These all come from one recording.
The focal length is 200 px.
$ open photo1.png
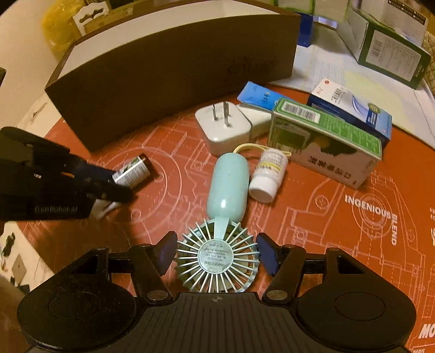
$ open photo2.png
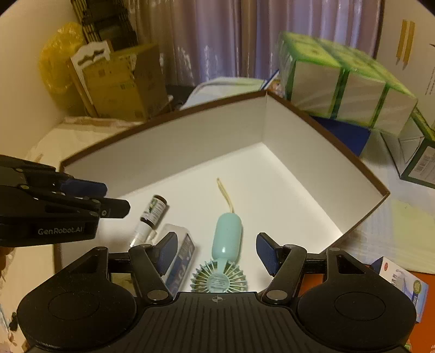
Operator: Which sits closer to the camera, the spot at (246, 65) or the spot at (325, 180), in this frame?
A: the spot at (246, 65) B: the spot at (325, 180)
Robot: B: the spot at (325, 180)
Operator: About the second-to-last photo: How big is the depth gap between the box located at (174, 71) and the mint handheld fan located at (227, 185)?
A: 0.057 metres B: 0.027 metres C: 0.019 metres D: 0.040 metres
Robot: A: 0.057 metres
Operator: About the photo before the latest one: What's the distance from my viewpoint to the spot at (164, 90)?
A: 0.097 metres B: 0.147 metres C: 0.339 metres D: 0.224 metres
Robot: D: 0.224 metres
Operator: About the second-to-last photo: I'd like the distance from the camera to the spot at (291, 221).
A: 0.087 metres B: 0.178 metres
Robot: B: 0.178 metres
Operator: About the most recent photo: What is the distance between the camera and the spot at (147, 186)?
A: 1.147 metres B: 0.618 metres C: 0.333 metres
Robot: C: 0.333 metres
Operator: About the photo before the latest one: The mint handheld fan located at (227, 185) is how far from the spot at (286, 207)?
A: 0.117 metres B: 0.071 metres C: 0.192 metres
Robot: B: 0.071 metres
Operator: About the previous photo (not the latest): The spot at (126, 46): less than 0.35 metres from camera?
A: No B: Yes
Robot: B: Yes
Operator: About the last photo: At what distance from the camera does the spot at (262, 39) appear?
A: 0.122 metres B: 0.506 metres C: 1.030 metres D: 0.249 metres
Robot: C: 1.030 metres
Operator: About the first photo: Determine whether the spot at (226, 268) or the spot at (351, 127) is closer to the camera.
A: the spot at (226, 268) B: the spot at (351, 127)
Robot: A: the spot at (226, 268)
